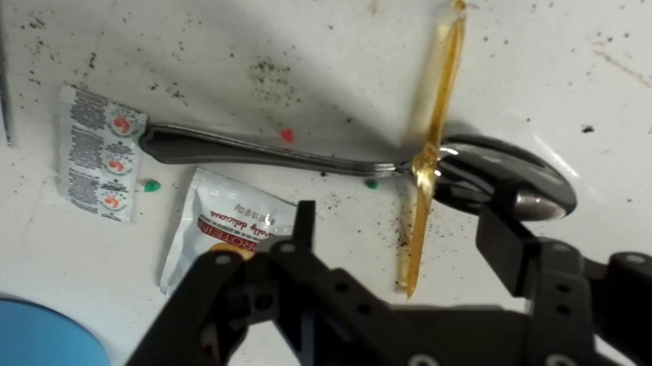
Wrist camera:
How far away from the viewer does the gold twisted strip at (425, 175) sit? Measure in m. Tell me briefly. The camera is 0.174m from the gold twisted strip at (425, 175).
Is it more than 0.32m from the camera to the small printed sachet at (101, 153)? no
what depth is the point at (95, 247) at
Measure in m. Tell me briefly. The depth is 0.239m.
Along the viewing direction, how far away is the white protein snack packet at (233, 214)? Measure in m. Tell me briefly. 0.202m or so.
